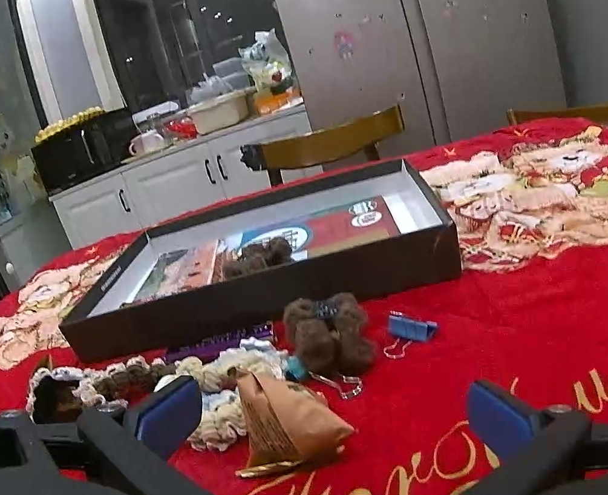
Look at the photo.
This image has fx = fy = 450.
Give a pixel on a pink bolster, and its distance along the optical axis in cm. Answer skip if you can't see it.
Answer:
skip
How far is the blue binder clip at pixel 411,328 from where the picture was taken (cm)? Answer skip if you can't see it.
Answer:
24.9cm.
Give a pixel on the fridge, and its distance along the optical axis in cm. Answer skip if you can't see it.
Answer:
405,9, 130.7cm
